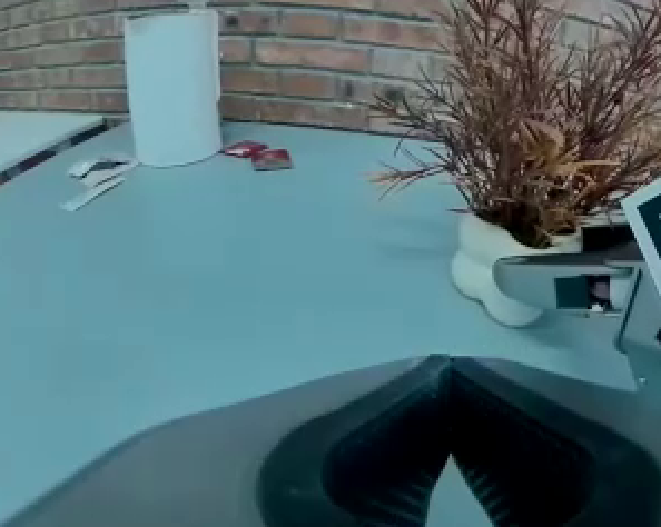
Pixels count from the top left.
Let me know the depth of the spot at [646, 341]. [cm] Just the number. 12
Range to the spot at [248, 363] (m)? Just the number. 0.24
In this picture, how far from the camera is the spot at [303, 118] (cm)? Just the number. 65
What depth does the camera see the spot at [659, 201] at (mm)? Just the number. 96
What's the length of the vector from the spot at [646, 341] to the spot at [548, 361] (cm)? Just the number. 10
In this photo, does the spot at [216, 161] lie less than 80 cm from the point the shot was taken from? yes
